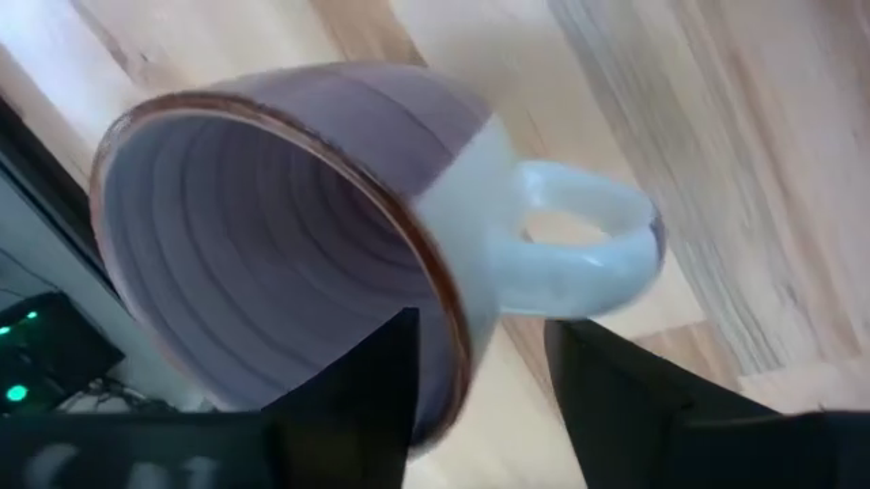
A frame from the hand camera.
Query: Give the lateral move that would center the gripper on the lavender mug at (313, 204). (in centimetres) Round it.
Result: 5 cm left
Query: by how far is the lavender mug at (313, 204) above or below the gripper axis in the wrist cam image
(in centimetres) Round it.
Result: 2 cm up
Query: Along the gripper's forward direction, how far do the fingertips have left to the lavender mug at (313, 204) (centimetres)? Round it.
Result: about 4 cm
